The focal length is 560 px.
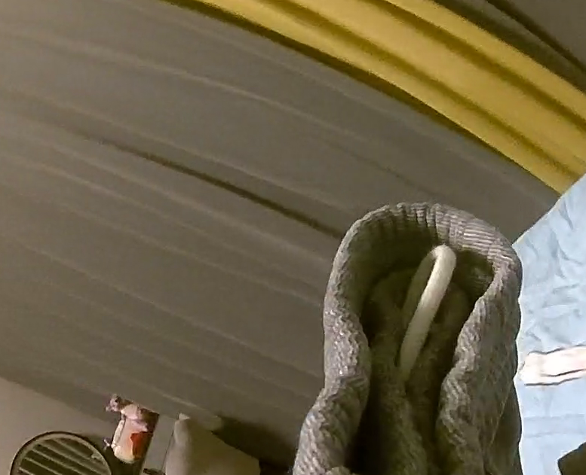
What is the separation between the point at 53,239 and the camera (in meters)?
1.570

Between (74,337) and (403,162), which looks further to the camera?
(74,337)

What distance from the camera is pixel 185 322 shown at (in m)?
1.700

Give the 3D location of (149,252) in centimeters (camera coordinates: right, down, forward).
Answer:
(-40.3, 3.3, 153.7)

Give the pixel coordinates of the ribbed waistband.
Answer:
(417, 362)

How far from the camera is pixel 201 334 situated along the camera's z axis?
1718 millimetres

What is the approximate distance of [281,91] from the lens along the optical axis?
1.189 metres

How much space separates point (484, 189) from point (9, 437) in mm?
2125

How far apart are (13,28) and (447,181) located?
1106 mm

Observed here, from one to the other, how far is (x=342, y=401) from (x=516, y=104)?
1120 mm

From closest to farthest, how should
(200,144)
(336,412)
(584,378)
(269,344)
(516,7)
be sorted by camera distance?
(336,412)
(584,378)
(516,7)
(200,144)
(269,344)

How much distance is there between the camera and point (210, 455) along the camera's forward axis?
1.811 metres

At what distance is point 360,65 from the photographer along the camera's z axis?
1104mm

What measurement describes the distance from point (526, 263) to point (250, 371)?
53.78 inches

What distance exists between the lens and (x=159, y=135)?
4.256ft

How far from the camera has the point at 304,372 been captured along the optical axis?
1.730 m

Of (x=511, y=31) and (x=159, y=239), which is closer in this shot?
(x=511, y=31)

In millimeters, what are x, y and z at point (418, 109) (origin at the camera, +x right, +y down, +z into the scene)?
(258, -280, 1156)
